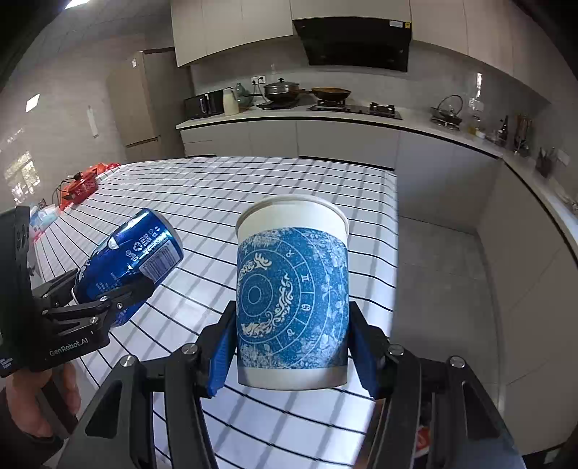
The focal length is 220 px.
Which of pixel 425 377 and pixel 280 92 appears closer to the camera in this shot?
pixel 425 377

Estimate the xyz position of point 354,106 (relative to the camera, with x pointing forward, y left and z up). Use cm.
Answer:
(155.8, -53.8, 122.0)

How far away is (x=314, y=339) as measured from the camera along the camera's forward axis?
0.277 feet

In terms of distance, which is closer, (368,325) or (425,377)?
(425,377)

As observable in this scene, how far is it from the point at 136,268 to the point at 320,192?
37.4 centimetres

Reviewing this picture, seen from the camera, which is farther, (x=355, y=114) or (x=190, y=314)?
(x=355, y=114)

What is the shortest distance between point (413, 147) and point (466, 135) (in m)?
0.566

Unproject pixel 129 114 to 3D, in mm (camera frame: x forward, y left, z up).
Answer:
(1612, 1793, 1492)

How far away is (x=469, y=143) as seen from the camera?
3.440ft

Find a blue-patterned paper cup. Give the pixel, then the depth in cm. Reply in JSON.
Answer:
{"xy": [293, 289], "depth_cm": 9.0}

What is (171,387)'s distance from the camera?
5.3 cm

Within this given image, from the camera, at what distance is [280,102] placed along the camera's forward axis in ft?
5.350

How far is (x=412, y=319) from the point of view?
1.077 m

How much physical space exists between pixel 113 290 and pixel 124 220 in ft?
1.522

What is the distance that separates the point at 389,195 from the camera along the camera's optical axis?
427mm

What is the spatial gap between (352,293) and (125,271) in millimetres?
245

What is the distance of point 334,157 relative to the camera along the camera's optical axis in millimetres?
1575

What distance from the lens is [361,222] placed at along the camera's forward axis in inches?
14.41
